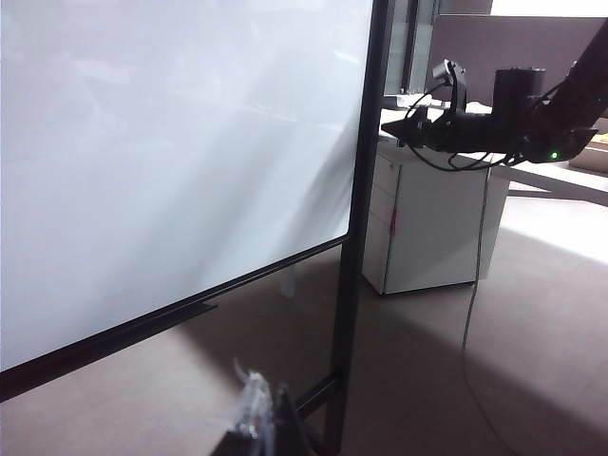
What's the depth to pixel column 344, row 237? Looks like 77.7 centimeters.
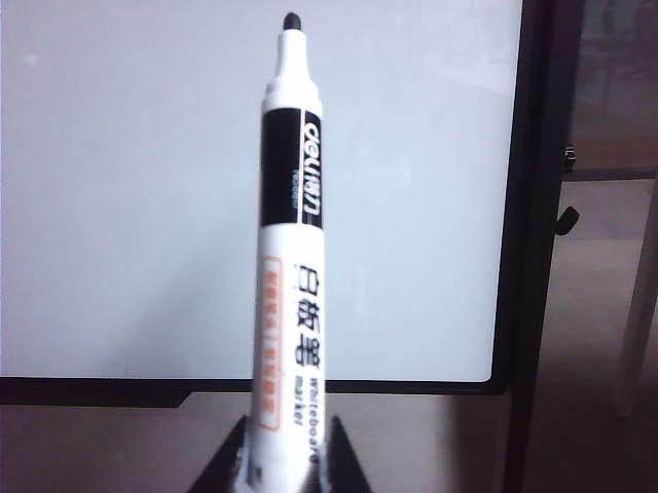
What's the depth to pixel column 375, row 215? Looks like 39.9 centimeters.
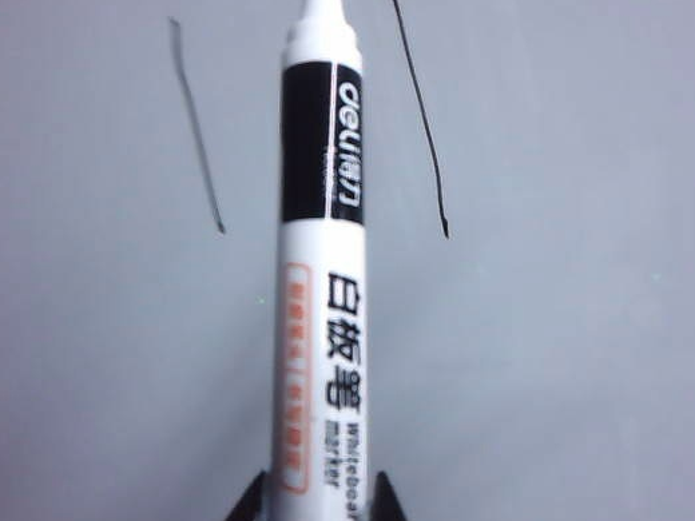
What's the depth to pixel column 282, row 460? Looks like 8.9 centimeters.
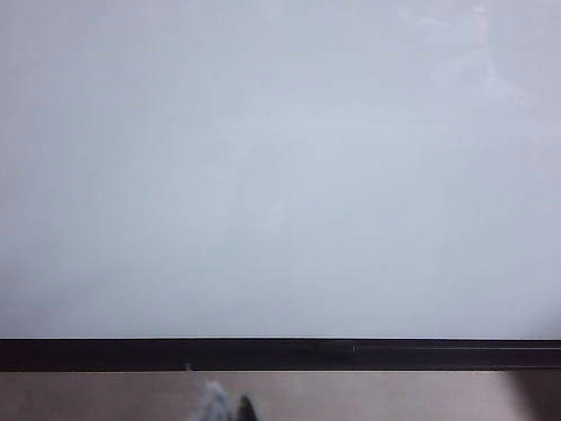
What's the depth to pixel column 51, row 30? Looks like 36.6 centimeters.
